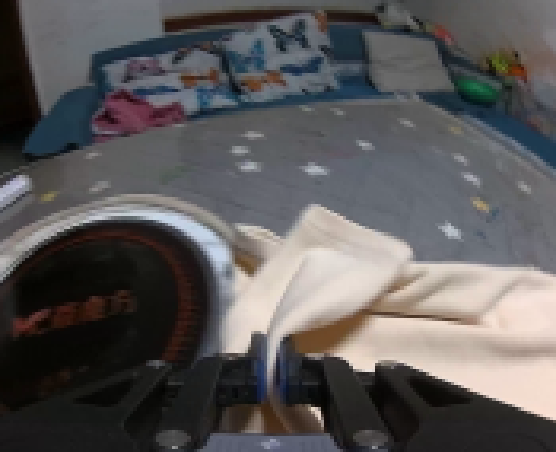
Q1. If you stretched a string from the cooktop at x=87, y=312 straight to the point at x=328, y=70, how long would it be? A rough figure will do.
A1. 74 inches

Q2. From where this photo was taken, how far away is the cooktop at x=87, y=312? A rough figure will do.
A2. 9 inches

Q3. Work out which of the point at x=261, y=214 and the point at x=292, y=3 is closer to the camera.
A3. the point at x=261, y=214

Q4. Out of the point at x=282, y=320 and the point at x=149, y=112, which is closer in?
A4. the point at x=282, y=320

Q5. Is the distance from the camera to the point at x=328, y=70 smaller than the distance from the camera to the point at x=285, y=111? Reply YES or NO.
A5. NO

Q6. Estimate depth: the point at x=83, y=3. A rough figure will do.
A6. 51 inches

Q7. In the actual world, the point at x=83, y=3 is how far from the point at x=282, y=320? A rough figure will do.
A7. 79 inches

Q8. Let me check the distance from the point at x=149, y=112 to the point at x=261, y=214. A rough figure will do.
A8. 48 inches

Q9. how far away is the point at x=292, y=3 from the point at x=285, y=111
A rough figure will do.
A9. 85 inches

